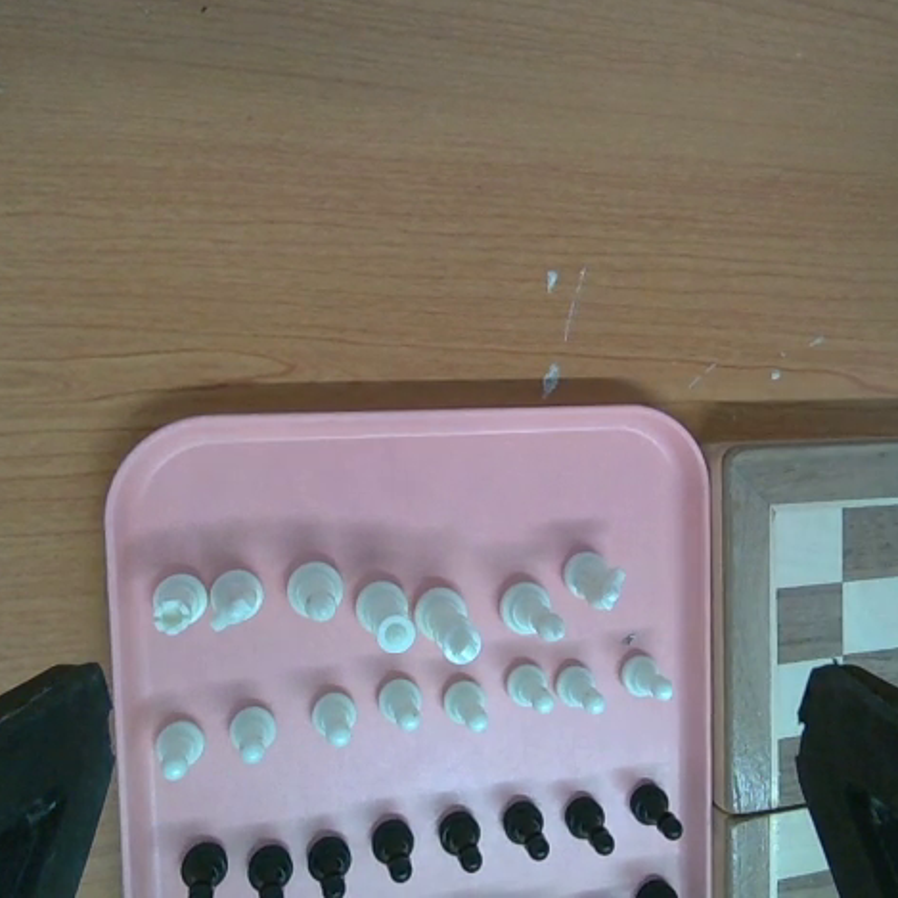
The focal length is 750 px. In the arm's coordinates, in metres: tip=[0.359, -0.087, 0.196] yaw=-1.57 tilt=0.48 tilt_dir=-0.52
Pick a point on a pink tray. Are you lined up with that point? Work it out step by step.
Pink tray: pixel (471, 500)
Where the gripper would land: (329, 529)
Error right in the picture ≈ 0.053 m
Error up in the picture ≈ 0.009 m
Picture right, in the arm's axes = (cos(yaw), sin(yaw)) = (cos(-1.57), sin(-1.57)) = (0.001, -1.000)
Picture up, in the arm's axes = (-sin(yaw), cos(yaw)) = (1.000, 0.001)
Move = error right × picture right + error up × picture up = 0.053 × (0.001, -1.000) + 0.009 × (1.000, 0.001) = (0.009, -0.053) m
Goal = tip + move = (0.359, -0.087) + (0.009, -0.053) = (0.368, -0.140) m
Length of the move = √(0.009² + (-0.053)²) = 0.054 m
Lined up (within 0.02 m)? 0.054 ≥ 0.02, so no
